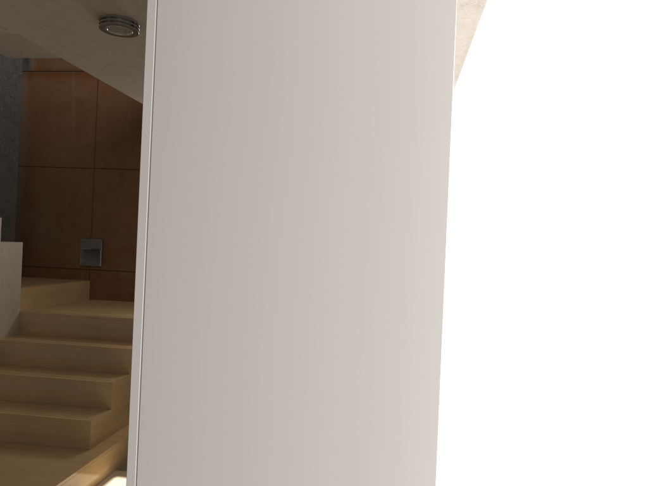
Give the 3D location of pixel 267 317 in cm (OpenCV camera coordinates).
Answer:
(-11, 14, 108)

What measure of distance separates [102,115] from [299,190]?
193 inches

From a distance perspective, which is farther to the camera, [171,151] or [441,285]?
[171,151]

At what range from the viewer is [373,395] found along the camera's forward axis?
3.44 feet

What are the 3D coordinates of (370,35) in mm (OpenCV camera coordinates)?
(87, -389, 1054)

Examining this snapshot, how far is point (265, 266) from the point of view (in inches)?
42.4

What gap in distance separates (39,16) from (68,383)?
2.39 meters

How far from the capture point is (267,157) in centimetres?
108

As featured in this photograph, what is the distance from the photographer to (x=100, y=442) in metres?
3.63

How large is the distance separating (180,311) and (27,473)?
8.90 ft

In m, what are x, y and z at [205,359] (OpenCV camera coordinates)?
(-0.23, 0.23, 1.09)

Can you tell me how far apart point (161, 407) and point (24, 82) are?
543cm

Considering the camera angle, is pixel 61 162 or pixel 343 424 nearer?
pixel 343 424

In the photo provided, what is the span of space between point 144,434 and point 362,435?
43cm

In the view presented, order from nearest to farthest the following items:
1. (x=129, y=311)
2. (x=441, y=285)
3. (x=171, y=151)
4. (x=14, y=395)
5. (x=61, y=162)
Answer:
(x=441, y=285) → (x=171, y=151) → (x=14, y=395) → (x=129, y=311) → (x=61, y=162)

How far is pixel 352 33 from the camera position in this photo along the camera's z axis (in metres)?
1.06

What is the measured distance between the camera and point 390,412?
1045 mm

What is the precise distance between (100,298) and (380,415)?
4867mm

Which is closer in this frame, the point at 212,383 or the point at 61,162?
the point at 212,383

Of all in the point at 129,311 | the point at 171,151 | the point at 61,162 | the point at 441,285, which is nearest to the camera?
the point at 441,285

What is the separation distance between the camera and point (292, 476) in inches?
42.0

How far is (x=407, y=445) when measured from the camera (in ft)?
3.41

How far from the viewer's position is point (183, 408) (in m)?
1.10
